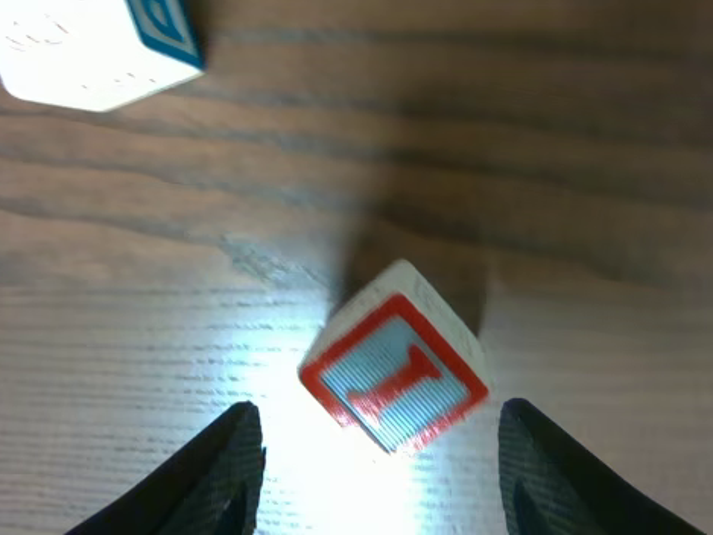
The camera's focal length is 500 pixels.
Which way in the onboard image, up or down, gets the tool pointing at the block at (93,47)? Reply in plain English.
It's up.
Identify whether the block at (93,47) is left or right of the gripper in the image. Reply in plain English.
left
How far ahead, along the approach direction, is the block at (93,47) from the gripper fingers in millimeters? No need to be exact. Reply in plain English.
31 millimeters in the pointing direction.
